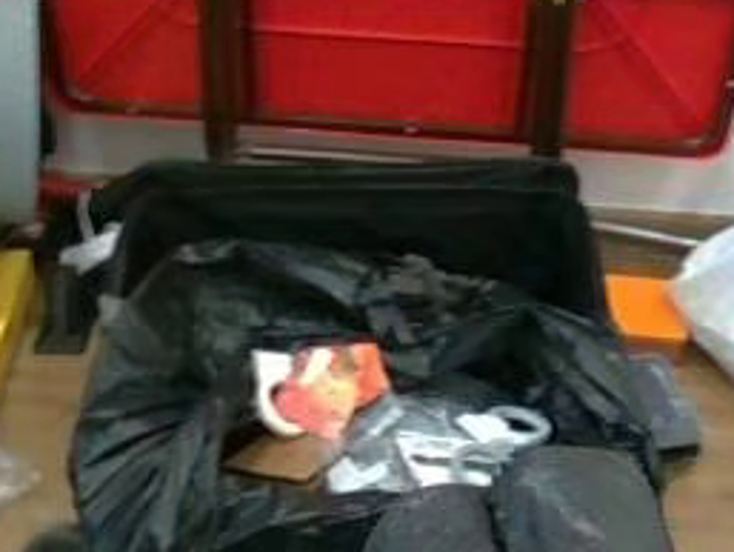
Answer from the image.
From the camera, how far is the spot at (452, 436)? about 1.14m
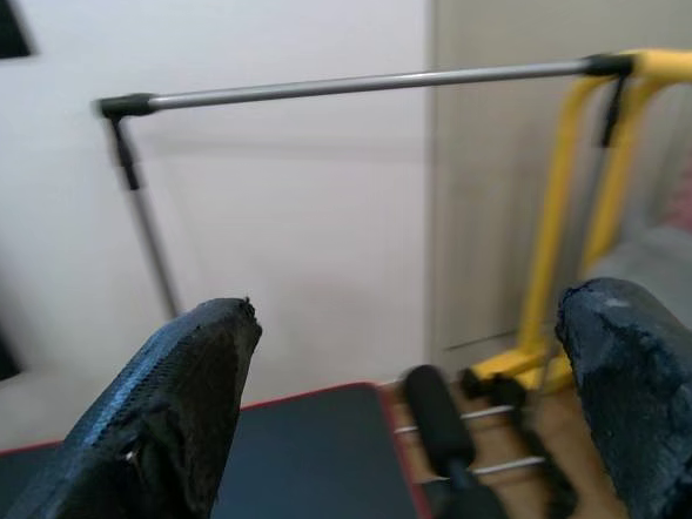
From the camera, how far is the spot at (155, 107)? about 0.62m
